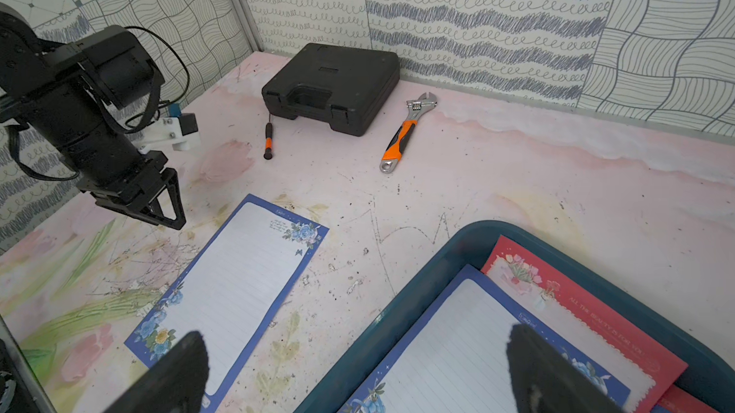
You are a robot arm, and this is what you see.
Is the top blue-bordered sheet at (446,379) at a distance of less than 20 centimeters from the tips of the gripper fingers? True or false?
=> false
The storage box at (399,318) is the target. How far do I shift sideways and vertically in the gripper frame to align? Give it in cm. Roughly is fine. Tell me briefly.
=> Move 5 centimeters to the right and 20 centimeters down.
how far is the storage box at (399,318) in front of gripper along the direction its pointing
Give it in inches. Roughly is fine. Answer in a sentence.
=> The fingertips would draw even with the storage box at (399,318) after a forward move of 7 inches.
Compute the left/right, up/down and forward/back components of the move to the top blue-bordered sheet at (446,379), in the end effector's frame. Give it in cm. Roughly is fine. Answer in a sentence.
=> The gripper should go 9 centimeters to the right, 24 centimeters down and 14 centimeters forward.
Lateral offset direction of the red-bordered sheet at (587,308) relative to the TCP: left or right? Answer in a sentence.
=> Relative to the gripper, the red-bordered sheet at (587,308) is on the right.
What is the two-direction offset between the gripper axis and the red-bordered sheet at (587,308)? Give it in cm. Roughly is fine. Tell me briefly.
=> Move 23 centimeters to the right and 18 centimeters down.
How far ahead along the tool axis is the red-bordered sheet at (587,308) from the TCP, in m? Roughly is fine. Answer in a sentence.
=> The forward offset of the red-bordered sheet at (587,308) from the gripper's fingertips along the approach axis is 0.17 meters.
